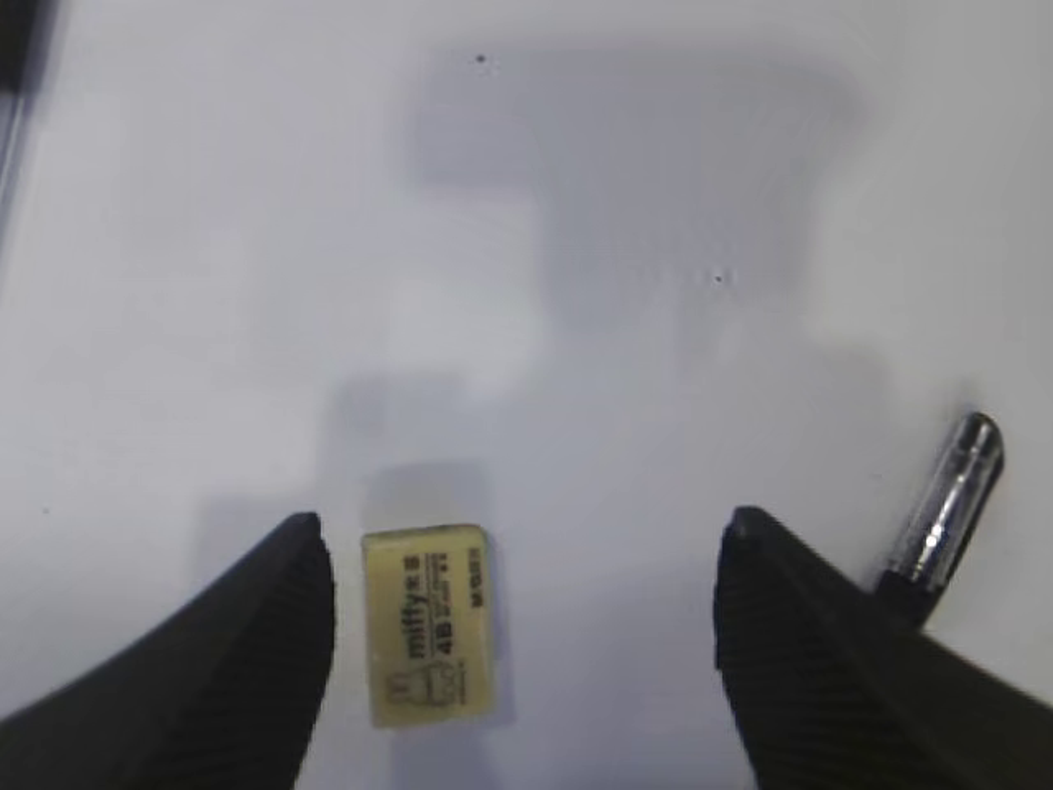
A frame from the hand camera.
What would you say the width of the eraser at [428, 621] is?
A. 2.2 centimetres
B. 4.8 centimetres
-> A. 2.2 centimetres
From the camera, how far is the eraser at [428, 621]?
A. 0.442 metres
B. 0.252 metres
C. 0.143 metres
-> C. 0.143 metres
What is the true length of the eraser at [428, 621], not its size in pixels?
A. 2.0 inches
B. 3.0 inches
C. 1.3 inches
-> C. 1.3 inches
